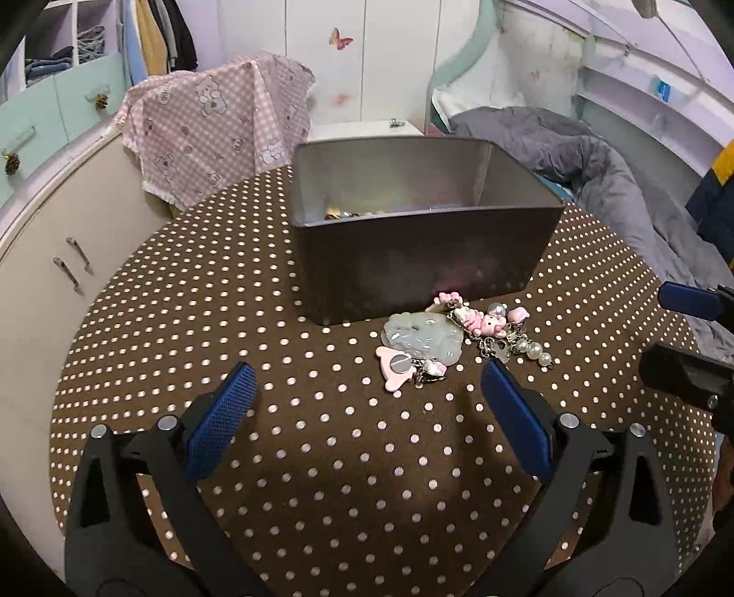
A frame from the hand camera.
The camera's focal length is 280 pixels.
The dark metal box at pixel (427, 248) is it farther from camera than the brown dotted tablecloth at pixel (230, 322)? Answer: no
